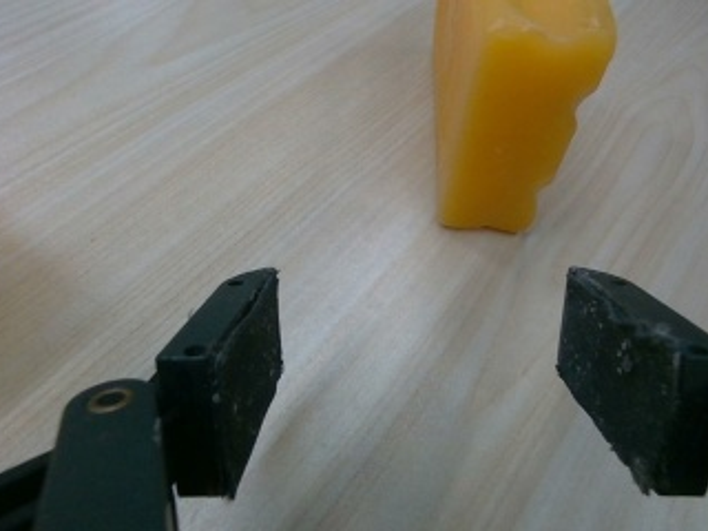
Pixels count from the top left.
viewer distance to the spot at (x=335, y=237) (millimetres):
153
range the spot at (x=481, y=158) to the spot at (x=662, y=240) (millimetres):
88
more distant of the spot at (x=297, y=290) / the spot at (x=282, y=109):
spot at (x=282, y=109)
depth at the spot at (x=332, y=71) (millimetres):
204
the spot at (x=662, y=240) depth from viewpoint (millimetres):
166
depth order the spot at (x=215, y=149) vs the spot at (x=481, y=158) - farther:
spot at (x=215, y=149)
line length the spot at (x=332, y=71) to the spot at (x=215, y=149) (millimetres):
66
